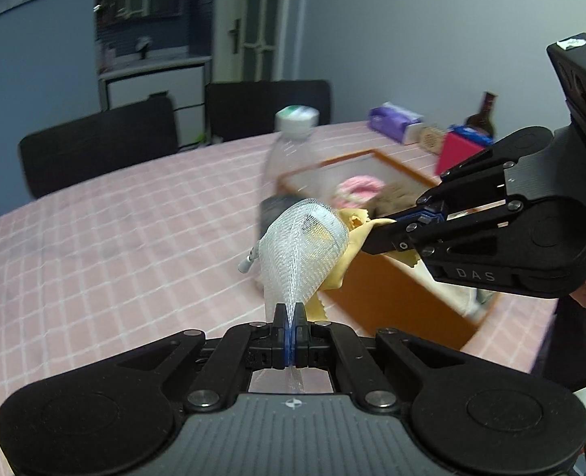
Point to the orange box, then give the depth in mm. (x=393, y=288), 273 millimetres
Is the camera more than 500 millimetres away from the purple tissue pack? Answer yes or no. yes
Give the pixel coordinates of the pink checked tablecloth. (x=89, y=243)
At which pixel can you see a red box, and how far away, in mm? (x=460, y=152), 619 millimetres
